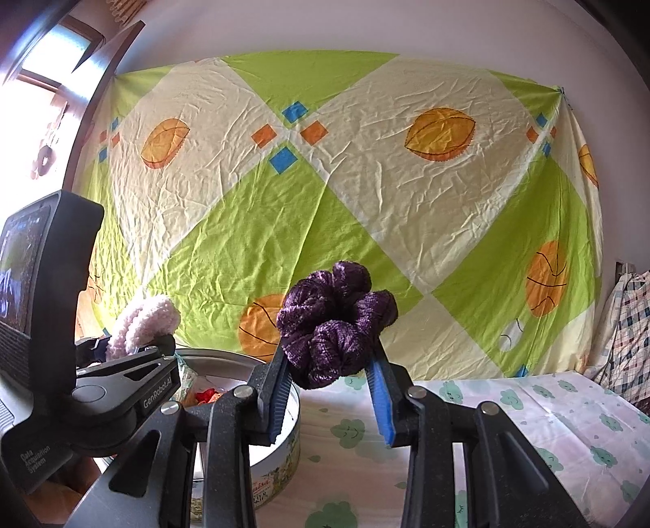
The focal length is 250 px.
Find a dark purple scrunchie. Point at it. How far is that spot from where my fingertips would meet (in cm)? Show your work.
Where the fingertips would meet: at (330, 348), depth ≈ 12.9 cm
Dark purple scrunchie: at (330, 323), depth ≈ 10.5 cm
Forward = object depth - fingertip depth = 10.5 - 12.9 = -2.4 cm
Right of the fingertips ≈ 0.0 cm
Down from the fingertips ≈ -1.8 cm
Total distance = √(forward² + right² + down²) = √((-2.4)² + 0.0² + (-1.8)²) = 3.0 cm
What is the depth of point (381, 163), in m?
0.374
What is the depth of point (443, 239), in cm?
38.4
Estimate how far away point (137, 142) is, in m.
0.403
